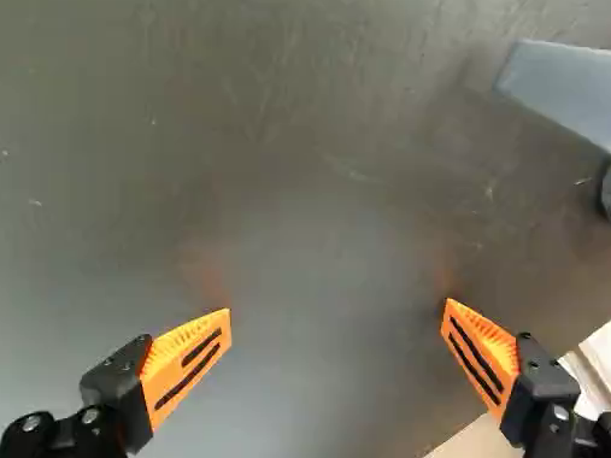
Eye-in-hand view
### For the spot at (x=479, y=354) and the spot at (x=133, y=435), which is farther from the camera?
the spot at (x=479, y=354)

### Determine whether the spot at (x=22, y=444) is located at a distance greater than 2.4 in from the camera. (yes/no)
yes

### Can you tell how far the spot at (x=159, y=363) is from the camera in inches?
4.9 in

### Estimate the distance between the camera and the spot at (x=210, y=328). (Unit: inches)
6.4 in

### For this image, determine the depth of the spot at (x=180, y=364). (Unit: inches)
5.4 in

### What distance separates the spot at (x=129, y=438) from the camera in inches?
3.8 in

